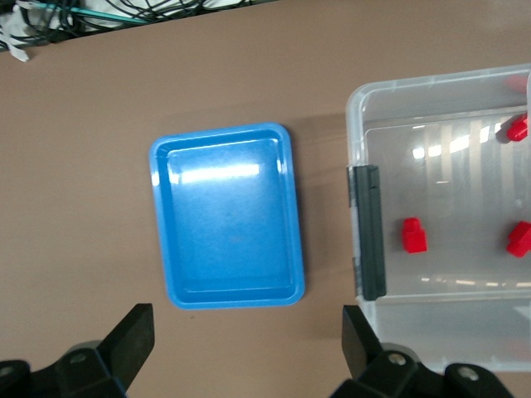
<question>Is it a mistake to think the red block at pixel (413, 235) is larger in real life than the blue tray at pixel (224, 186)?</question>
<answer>yes</answer>
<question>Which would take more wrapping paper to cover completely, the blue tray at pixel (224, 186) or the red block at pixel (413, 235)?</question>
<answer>the blue tray</answer>
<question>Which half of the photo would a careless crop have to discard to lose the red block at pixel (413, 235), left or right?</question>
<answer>right</answer>
